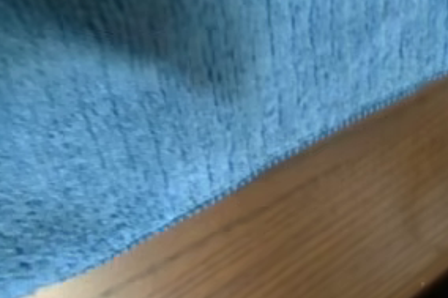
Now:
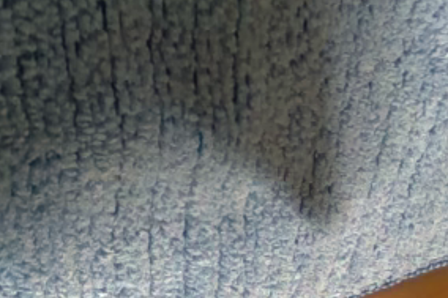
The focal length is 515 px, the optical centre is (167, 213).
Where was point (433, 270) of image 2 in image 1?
[369, 115]
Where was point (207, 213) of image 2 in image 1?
[126, 90]
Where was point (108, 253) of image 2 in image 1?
[54, 135]
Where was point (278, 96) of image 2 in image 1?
out of view
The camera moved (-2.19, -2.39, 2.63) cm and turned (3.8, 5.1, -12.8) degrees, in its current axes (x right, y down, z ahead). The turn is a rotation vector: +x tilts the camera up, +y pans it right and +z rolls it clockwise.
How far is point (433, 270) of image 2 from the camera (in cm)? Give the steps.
In image 1: (369, 115)
Lens distortion: small
Without the rotation = (369, 115) rotated by (-3.8, -5.1, 12.8) degrees = (329, 192)
Disparity in x = 329 − 433 = -104 px
Pixels from centre = 329 − 167 = 162 px
Depth = (focal length × move right − pixels from centre × move ahead) ÷ disparity = (515 × (-2.19) − 162 × 2.63) ÷ (-104) = (-1127.85 − 426.06) ÷ (-104) = -1553.91 ÷ (-104) = 14.9 cm
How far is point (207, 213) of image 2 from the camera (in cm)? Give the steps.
In image 1: (126, 90)
Lens distortion: small
Without the rotation = (126, 90) rotated by (-3.8, -5.1, 12.8) degrees = (105, 113)
Disparity in x = 105 − 207 = -102 px
Pixels from centre = 105 − 167 = -62 px
Depth = (focal length × move right − pixels from centre × move ahead) ÷ disparity = (515 × (-2.19) − (-62) × 2.63) ÷ (-102) = (-1127.85 − (-163.06)) ÷ (-102) = -964.79 ÷ (-102) = 9.5 cm
